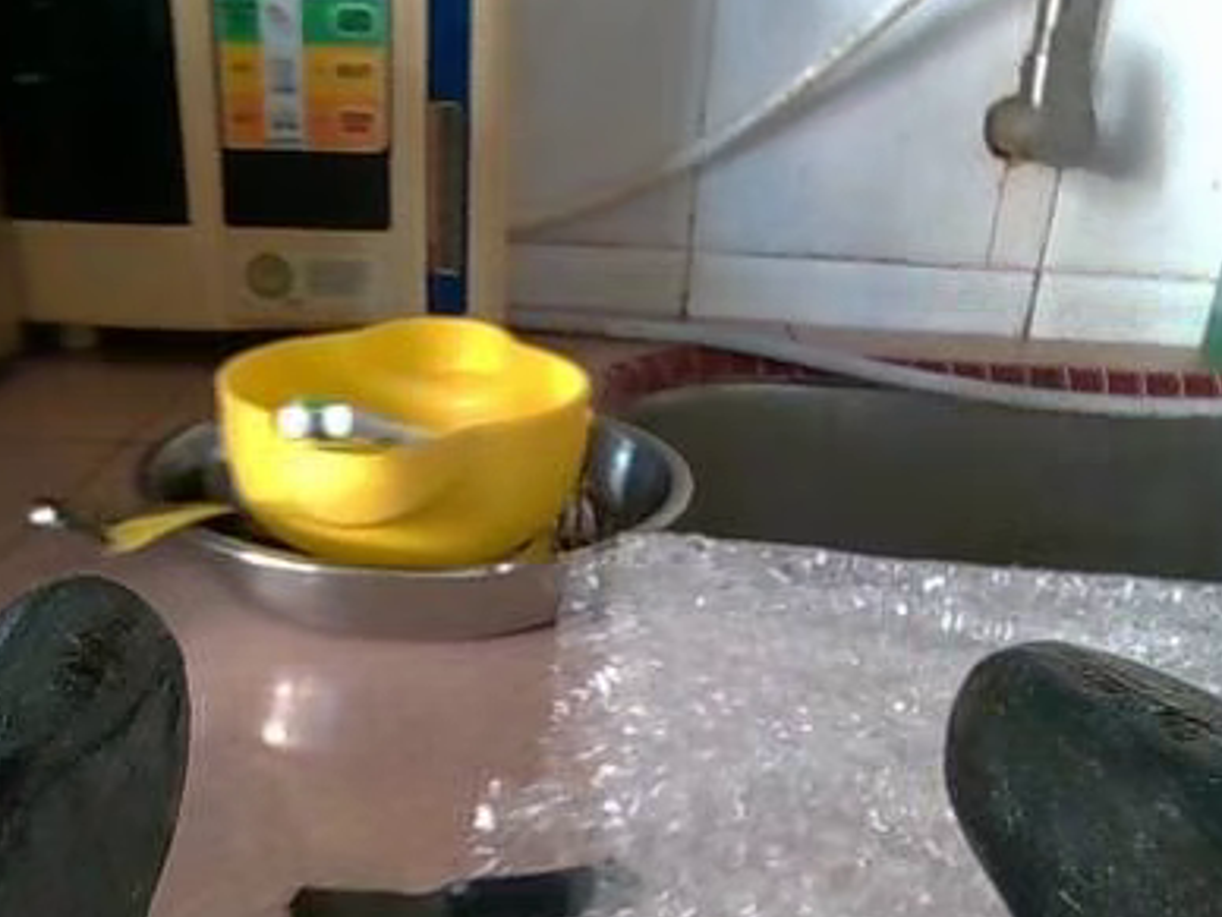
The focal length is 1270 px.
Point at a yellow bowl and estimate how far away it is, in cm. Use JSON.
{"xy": [451, 502], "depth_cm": 33.4}
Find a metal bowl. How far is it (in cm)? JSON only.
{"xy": [634, 480], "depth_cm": 41.0}
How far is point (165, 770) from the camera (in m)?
0.095
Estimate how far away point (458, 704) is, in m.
0.316
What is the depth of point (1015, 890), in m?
0.097
